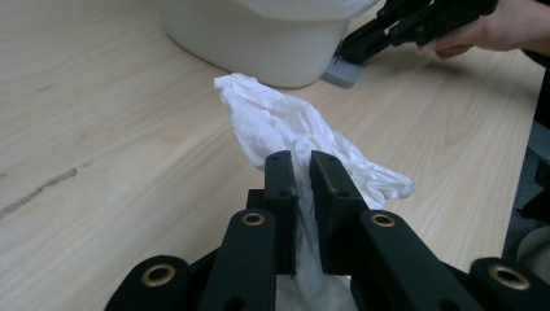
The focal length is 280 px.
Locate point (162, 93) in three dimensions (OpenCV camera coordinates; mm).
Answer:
(-94, -52, 236)

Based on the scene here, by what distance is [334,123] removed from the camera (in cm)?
25.7

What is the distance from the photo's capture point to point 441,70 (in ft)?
1.133

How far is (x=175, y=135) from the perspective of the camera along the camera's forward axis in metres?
0.216

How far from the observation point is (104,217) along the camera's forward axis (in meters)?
0.172

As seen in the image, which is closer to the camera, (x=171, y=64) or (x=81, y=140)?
(x=81, y=140)

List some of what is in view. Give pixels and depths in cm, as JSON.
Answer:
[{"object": "tissue", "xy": [286, 130], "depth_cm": 12.4}]

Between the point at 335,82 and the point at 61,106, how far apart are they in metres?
0.237

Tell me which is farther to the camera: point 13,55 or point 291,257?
point 13,55

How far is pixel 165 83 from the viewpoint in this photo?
0.244 m

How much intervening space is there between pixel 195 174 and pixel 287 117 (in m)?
0.098

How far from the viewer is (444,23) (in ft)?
0.828

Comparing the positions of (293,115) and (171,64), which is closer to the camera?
(293,115)

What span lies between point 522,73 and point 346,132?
0.314 metres

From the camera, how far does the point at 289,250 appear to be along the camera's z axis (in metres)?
0.080

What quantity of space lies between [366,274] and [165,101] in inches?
8.31

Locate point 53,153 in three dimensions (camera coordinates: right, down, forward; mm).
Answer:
(-149, -1, 188)

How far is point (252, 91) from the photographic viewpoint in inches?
5.21
